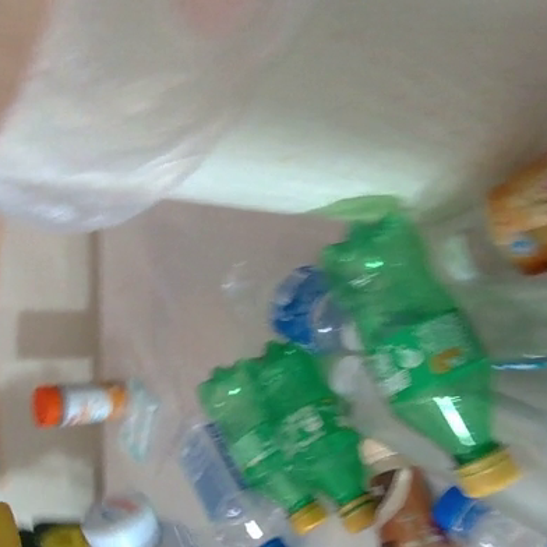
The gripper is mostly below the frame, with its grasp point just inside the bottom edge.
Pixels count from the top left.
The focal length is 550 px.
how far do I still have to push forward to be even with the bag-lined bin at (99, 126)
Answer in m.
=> 0.115 m more.
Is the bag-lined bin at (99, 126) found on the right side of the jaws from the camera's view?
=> No
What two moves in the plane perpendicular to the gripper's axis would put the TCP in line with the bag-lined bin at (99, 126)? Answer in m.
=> It's 0.059 m left and 0.054 m up in the gripper's frame.
